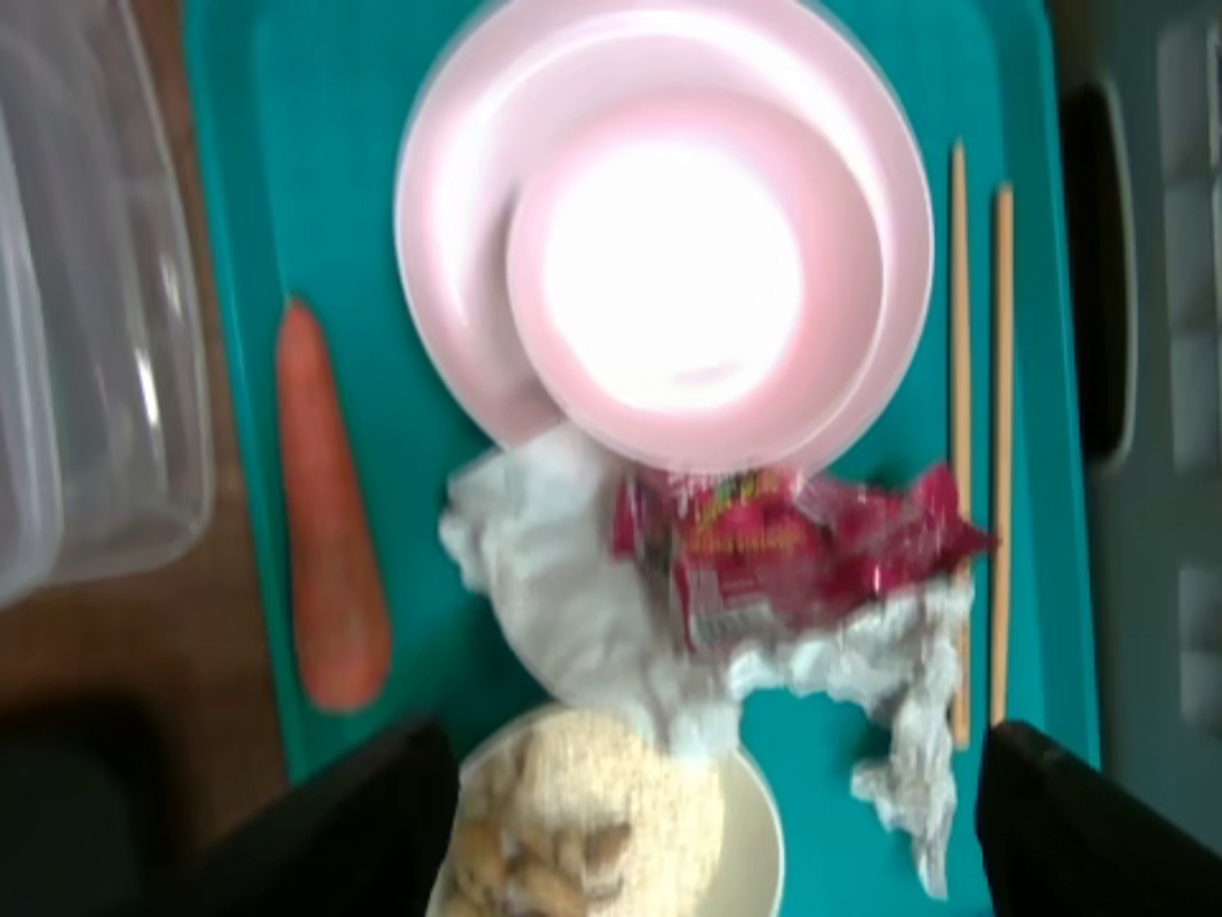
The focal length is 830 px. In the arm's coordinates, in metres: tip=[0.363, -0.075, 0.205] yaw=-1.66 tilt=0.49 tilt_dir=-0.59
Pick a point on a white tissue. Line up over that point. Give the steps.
White tissue: pixel (533, 497)
Where the gripper would land: (581, 553)
Offset right in the image ≈ -0.015 m
Offset up in the image ≈ 0.017 m
Image right, in the arm's axes = (cos(yaw), sin(yaw)) = (cos(-1.66), sin(-1.66)) = (-0.089, -0.996)
Image up, in the arm's axes = (-sin(yaw), cos(yaw)) = (0.996, -0.089)
Move = offset right × image right + offset up × image up = -0.015 × (-0.089, -0.996) + 0.017 × (0.996, -0.089) = (0.018, 0.013) m
Target = tip + move = (0.363, -0.075) + (0.018, 0.013) = (0.381, -0.062) m
Length of the move = √(0.018² + 0.013²) = 0.022 m
Already lined up (within 0.02 m)? 0.022 ≥ 0.02, so no
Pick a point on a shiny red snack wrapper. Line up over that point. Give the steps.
Shiny red snack wrapper: pixel (777, 546)
Where the gripper would land: (581, 553)
Offset right in the image ≈ 0.067 m
Offset up in the image ≈ -0.001 m
Image right, in the arm's axes = (cos(yaw), sin(yaw)) = (cos(-1.66), sin(-1.66)) = (-0.089, -0.996)
Image up, in the arm's axes = (-sin(yaw), cos(yaw)) = (0.996, -0.089)
Move = offset right × image right + offset up × image up = 0.067 × (-0.089, -0.996) + (-0.001) × (0.996, -0.089) = (-0.007, -0.067) m
Target = tip + move = (0.363, -0.075) + (-0.007, -0.067) = (0.356, -0.142) m
Length of the move = √((-0.007)² + (-0.067)²) = 0.067 m
Already lined up (within 0.02 m)? 0.067 ≥ 0.02, so no
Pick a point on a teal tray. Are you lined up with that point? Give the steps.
Teal tray: pixel (306, 67)
Where the gripper would land: (581, 553)
Offset right in the image ≈ -0.087 m
Offset up in the image ≈ 0.156 m
Image right, in the arm's axes = (cos(yaw), sin(yaw)) = (cos(-1.66), sin(-1.66)) = (-0.089, -0.996)
Image up, in the arm's axes = (-sin(yaw), cos(yaw)) = (0.996, -0.089)
Move = offset right × image right + offset up × image up = -0.087 × (-0.089, -0.996) + 0.156 × (0.996, -0.089) = (0.163, 0.073) m
Target = tip + move = (0.363, -0.075) + (0.163, 0.073) = (0.526, -0.002) m
Length of the move = √(0.163² + 0.073²) = 0.179 m
Lined up (within 0.02 m)? 0.179 ≥ 0.02, so no
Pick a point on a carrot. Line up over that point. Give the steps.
Carrot: pixel (342, 620)
Where the gripper would land: (581, 553)
Offset right in the image ≈ -0.072 m
Offset up in the image ≈ -0.021 m
Image right, in the arm's axes = (cos(yaw), sin(yaw)) = (cos(-1.66), sin(-1.66)) = (-0.089, -0.996)
Image up, in the arm's axes = (-sin(yaw), cos(yaw)) = (0.996, -0.089)
Move = offset right × image right + offset up × image up = -0.072 × (-0.089, -0.996) + (-0.021) × (0.996, -0.089) = (-0.015, 0.074) m
Target = tip + move = (0.363, -0.075) + (-0.015, 0.074) = (0.348, -0.001) m
Length of the move = √((-0.015)² + 0.074²) = 0.076 m
Already lined up (within 0.02 m)? 0.076 ≥ 0.02, so no
